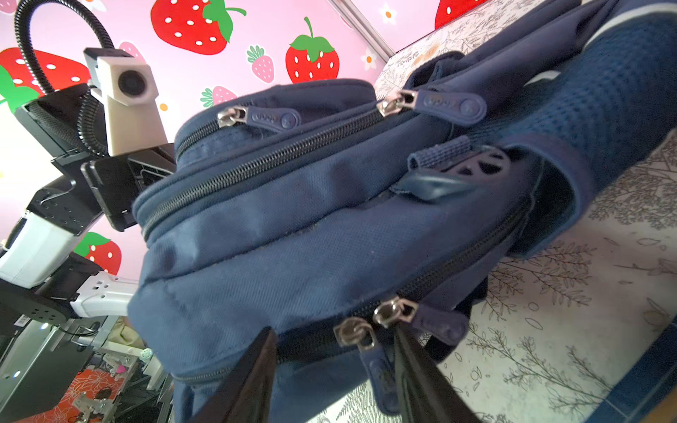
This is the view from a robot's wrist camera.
(1) Which of the spot at [64, 335] and the spot at [430, 365] is at the greater distance from the camera?
Solution: spot at [64, 335]
(2) For the spot at [263, 33] and the spot at [372, 112], how much farther from the camera is the first in centimeters? Leave out the unit.
Solution: 54.2
(3) Is the separation between the spot at [88, 228] and the camera under 20 centimeters? Return a boolean.
Solution: false
(4) Give an estimate of the distance between the spot at [191, 125] and the spot at [263, 33]. [centimeters] Leave out the unit.
Solution: 67.4
(5) How far is the spot at [191, 125] from me, looking through this camera in centimeters? Leave out the unit.
Solution: 14.9
(6) What's the depth to the spot at [566, 59] in centimeters? Leave out the unit.
Solution: 12.6
(7) What's the 3D distance the spot at [372, 112] to the spot at [64, 335] in centimeters? Leave out the unit.
Solution: 110.4
